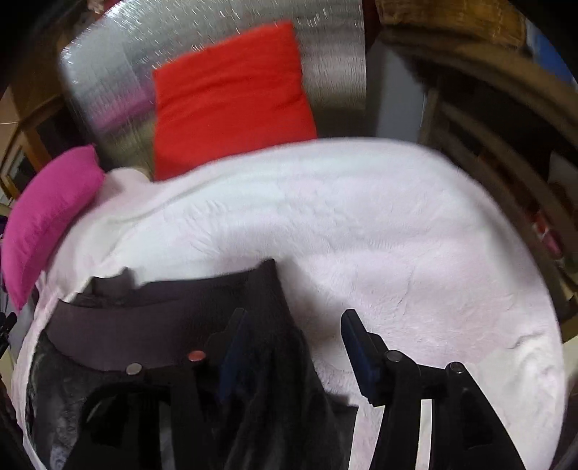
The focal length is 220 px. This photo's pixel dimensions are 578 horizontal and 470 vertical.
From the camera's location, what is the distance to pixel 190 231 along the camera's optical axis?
0.285 meters

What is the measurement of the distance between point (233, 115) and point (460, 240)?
0.470 metres

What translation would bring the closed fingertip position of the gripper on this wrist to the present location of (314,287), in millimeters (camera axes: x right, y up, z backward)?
(19, 5, -79)

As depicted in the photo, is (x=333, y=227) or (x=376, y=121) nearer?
(x=333, y=227)

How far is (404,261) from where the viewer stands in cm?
20.8

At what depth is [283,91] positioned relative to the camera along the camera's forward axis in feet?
1.281

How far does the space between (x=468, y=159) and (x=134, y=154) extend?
1.138 metres

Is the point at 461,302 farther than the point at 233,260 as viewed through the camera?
No

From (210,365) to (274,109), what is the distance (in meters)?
0.479

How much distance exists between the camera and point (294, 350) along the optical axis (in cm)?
15.5

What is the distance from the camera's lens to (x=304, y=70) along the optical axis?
464 mm

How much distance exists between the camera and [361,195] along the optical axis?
0.910ft

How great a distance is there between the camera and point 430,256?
20.6cm

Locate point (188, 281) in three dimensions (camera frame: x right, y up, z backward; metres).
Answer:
(-0.113, -0.030, -0.219)

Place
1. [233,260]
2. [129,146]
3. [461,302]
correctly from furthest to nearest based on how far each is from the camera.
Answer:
[129,146]
[233,260]
[461,302]

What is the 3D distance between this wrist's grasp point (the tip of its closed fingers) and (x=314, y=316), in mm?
68

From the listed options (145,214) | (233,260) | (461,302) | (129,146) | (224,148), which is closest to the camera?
(461,302)

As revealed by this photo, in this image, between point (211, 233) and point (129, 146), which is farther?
point (129, 146)

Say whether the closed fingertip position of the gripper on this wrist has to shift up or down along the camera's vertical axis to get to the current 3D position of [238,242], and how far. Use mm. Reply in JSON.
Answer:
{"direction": "up", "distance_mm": 50}

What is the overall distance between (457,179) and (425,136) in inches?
18.90

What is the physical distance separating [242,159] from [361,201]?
232mm

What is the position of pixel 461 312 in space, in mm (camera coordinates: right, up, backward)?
(165, -57, -167)

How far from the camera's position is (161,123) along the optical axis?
0.415m

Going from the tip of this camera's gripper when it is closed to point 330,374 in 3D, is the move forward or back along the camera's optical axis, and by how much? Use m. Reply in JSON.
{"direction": "forward", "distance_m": 0.033}

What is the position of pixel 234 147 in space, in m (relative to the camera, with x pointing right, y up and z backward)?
(-0.122, 0.221, -0.413)

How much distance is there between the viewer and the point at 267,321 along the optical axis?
0.172 meters

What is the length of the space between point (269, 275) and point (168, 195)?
0.282 meters
